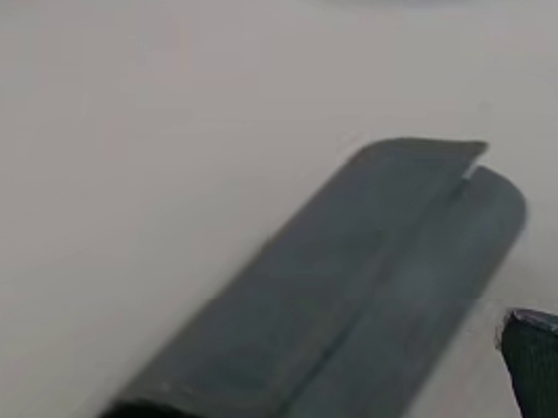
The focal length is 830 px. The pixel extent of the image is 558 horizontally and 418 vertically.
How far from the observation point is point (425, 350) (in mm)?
230

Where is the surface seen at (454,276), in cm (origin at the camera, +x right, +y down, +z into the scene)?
(5.0, 2.0, 25.2)

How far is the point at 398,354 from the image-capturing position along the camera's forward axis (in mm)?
221

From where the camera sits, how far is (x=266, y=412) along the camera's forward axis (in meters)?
0.174

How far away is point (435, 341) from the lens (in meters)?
0.234

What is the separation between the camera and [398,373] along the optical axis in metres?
0.220

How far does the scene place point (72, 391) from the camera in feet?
0.766

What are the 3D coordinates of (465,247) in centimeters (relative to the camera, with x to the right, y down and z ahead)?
(5.5, 1.2, 26.1)

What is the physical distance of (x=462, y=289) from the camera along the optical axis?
0.832 ft

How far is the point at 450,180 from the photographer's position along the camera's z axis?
0.267 metres

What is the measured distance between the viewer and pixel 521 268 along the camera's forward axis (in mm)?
288

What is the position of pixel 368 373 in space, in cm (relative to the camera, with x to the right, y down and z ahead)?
(2.2, 4.1, 20.9)
